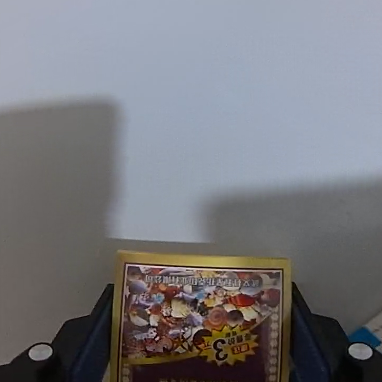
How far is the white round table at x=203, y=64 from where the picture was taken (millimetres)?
144 millimetres
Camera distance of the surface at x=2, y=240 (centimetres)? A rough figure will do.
14 centimetres
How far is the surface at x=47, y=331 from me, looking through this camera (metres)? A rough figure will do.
0.14 metres
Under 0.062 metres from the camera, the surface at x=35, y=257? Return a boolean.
false
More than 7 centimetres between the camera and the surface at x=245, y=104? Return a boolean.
true
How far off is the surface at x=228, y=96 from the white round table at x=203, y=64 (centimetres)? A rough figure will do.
2 centimetres
